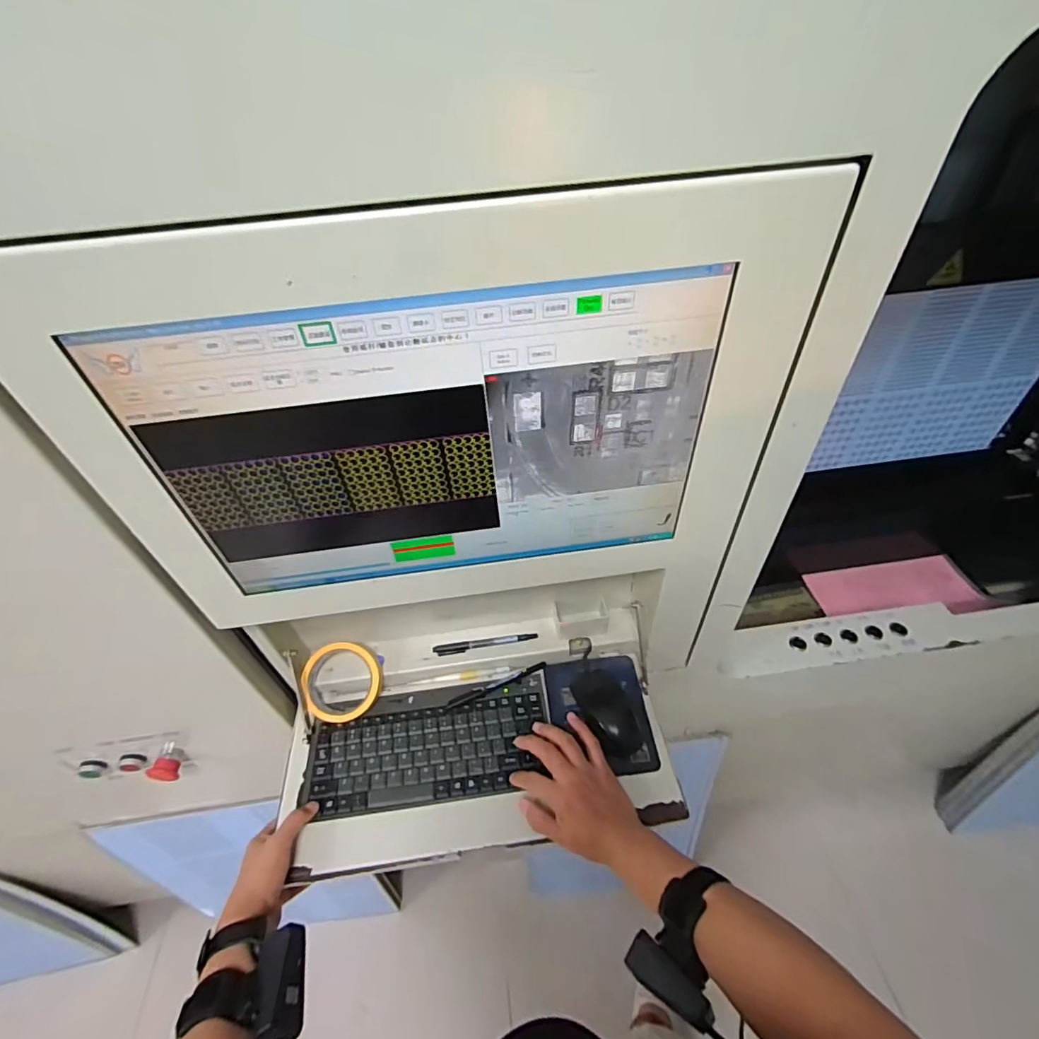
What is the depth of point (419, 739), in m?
0.611
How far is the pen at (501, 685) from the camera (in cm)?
66.4
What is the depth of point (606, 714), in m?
0.601
